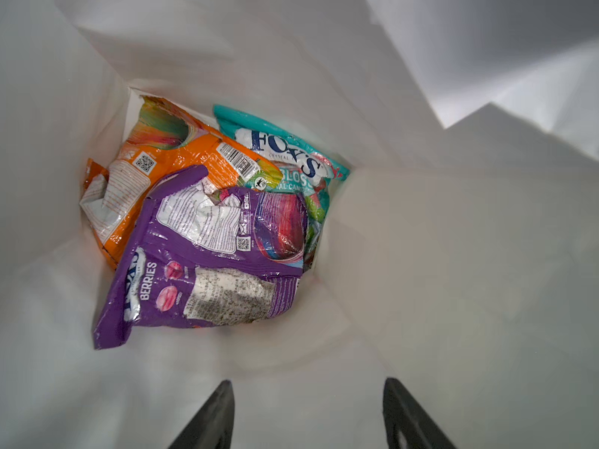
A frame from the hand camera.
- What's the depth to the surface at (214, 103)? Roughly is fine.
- About 22 cm.
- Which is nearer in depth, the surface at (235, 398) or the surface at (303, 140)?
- The surface at (235, 398).
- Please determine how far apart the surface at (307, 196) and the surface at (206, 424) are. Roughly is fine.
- About 19 cm.
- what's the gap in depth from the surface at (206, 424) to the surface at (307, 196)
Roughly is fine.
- About 17 cm.
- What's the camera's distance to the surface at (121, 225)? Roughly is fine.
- About 20 cm.
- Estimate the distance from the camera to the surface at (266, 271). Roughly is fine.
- About 20 cm.
